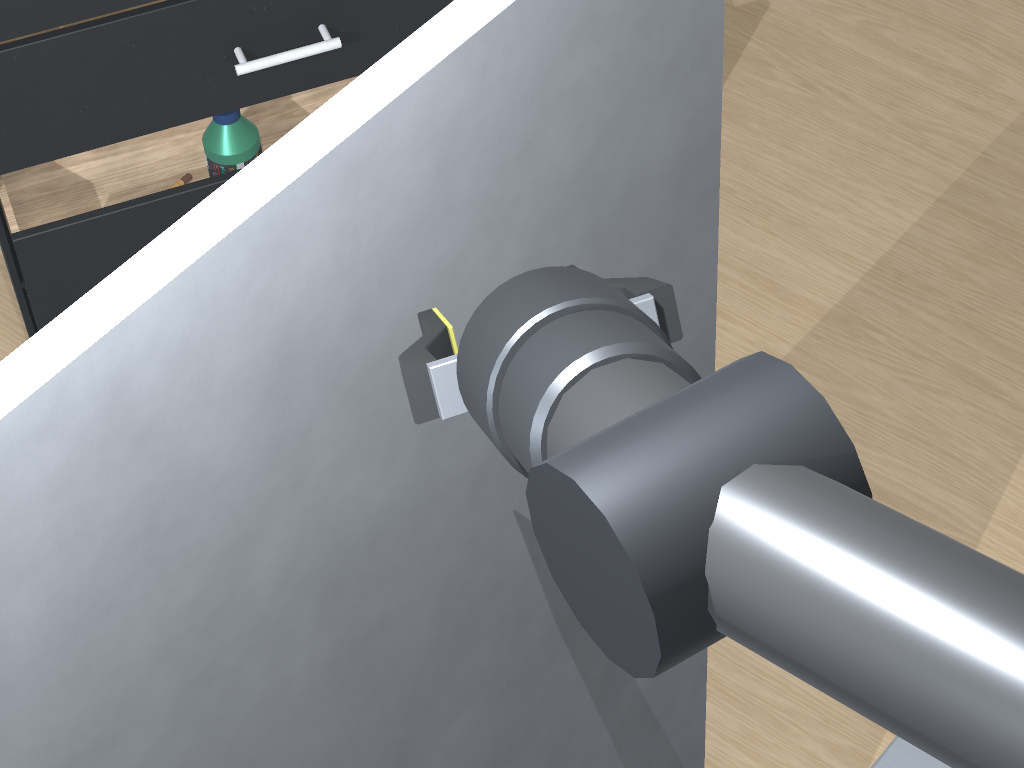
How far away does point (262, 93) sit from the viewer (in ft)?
7.714

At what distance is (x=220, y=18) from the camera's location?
226.5 centimetres

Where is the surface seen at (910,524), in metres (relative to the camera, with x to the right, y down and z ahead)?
(0.113, 0.040, 0.641)

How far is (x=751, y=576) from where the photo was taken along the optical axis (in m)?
0.648

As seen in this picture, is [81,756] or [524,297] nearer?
[524,297]

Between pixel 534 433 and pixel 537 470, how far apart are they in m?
0.068

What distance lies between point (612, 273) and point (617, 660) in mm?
405

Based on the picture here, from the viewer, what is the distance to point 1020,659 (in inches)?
23.20

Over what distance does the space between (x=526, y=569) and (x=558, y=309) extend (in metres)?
0.387

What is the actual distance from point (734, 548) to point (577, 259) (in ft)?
1.339

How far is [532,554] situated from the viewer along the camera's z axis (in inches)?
45.47

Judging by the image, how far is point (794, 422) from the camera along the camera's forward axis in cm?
67.6

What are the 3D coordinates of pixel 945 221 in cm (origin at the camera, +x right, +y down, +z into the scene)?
(51.0, -19.1, 266.5)

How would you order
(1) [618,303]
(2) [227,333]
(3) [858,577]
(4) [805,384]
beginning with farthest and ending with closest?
1. (2) [227,333]
2. (1) [618,303]
3. (4) [805,384]
4. (3) [858,577]

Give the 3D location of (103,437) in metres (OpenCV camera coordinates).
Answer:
(-0.147, 0.019, 0.817)

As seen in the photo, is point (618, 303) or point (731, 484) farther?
point (618, 303)

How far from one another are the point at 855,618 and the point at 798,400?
84mm

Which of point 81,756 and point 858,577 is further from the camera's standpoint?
point 81,756

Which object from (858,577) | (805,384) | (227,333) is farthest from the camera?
(227,333)

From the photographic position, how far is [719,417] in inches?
26.66

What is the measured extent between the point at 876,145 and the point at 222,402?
6.539 ft

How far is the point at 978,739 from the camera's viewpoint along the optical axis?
59.5 cm

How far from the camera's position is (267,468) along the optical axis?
915mm
